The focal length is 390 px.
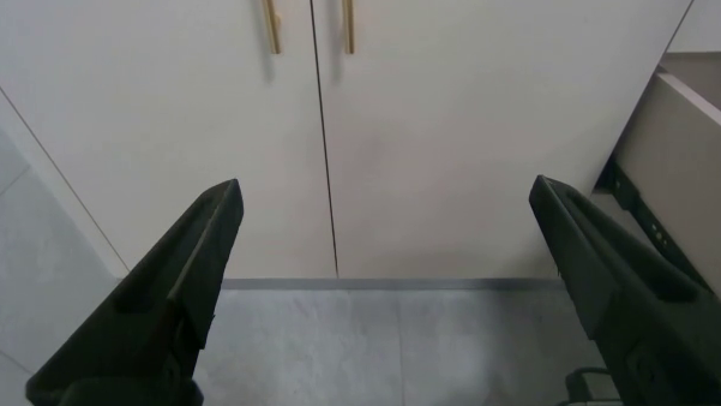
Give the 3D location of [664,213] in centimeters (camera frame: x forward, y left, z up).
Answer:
(49.4, -38.3, -1.3)

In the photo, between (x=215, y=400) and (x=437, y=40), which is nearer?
(x=437, y=40)

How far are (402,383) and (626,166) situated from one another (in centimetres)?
52.0

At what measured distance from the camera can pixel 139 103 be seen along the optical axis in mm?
493

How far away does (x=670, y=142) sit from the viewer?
0.48 metres

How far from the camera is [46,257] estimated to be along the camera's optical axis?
1.920 feet

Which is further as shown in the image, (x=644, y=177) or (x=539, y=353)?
(x=539, y=353)

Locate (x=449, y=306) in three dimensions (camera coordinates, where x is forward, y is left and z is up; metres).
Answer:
(0.841, -0.190, -0.222)

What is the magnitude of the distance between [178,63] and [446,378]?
2.222 ft

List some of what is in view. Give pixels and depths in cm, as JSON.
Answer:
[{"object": "cabinet doors", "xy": [325, 108], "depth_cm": 50.8}]

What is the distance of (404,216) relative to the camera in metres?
0.65

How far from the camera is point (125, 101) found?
1.608ft

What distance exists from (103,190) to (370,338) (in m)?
0.54

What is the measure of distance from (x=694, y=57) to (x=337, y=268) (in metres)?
0.61

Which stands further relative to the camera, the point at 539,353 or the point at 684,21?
the point at 539,353

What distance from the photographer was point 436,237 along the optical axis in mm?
687

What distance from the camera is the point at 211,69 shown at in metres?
0.47

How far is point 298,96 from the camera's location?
1.620ft
